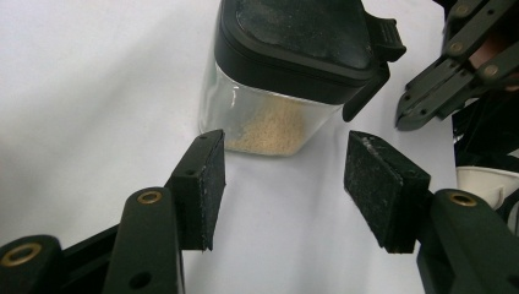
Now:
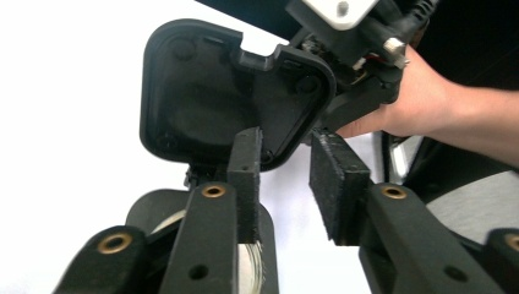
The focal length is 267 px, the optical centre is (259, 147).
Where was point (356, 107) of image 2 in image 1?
moved
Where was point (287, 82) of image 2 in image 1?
moved
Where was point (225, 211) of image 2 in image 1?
on the gripper
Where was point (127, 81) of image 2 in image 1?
out of view
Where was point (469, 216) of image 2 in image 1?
out of view
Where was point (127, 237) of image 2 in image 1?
on the gripper
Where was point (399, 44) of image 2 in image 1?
out of view
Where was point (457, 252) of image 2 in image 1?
on the gripper
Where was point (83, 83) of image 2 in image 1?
out of view
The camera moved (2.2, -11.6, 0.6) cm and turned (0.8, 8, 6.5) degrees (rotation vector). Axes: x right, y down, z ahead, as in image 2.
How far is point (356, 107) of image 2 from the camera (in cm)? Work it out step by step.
In image 1: it moved, so can't triangulate
Depth ≈ 15.5 cm
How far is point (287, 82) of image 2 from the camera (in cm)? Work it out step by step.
In image 1: it moved, so can't triangulate
Depth ≈ 10.5 cm
